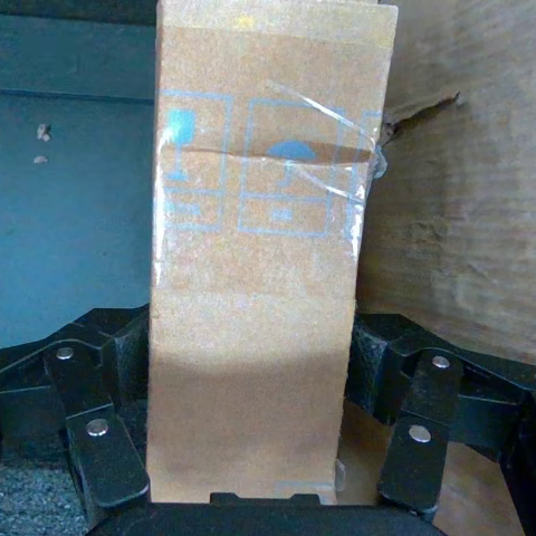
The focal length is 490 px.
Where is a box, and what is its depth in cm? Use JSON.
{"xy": [260, 278], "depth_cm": 12.0}
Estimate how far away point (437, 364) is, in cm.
10.8
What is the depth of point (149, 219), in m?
0.289
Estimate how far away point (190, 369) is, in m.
0.123
